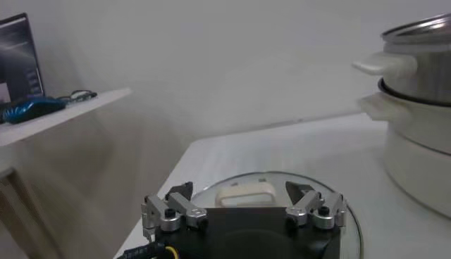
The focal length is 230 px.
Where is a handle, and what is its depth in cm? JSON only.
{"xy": [397, 65], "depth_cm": 26.1}
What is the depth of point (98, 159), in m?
0.833
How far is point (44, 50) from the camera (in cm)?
70.6
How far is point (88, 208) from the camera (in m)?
0.935
